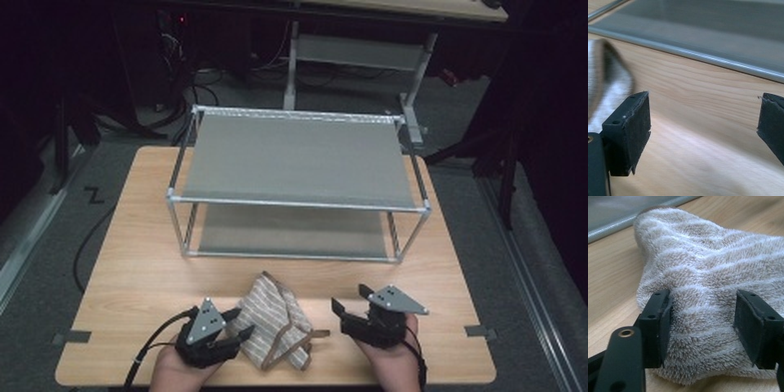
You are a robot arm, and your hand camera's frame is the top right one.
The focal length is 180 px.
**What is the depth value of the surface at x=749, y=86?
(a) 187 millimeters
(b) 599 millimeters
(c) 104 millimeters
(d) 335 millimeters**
a

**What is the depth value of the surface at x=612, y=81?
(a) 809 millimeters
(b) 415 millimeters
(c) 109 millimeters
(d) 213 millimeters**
d

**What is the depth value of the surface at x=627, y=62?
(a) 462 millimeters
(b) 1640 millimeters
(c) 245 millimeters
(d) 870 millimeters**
c

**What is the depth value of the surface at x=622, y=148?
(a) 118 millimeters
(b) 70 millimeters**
b

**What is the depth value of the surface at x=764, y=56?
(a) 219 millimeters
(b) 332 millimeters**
a

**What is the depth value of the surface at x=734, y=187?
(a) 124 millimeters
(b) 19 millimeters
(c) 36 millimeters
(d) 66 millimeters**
a

